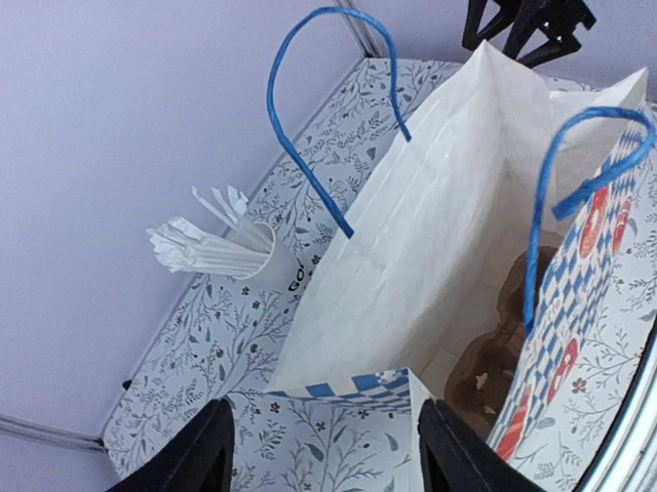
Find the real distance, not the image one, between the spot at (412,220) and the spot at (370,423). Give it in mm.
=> 290mm
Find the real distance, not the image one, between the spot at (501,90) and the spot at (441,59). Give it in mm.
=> 583mm
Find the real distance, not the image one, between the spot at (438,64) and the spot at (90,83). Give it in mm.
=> 655mm
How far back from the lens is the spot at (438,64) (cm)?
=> 64.1cm
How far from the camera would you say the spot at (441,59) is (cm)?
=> 70.3cm
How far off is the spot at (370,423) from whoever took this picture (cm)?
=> 38.9cm
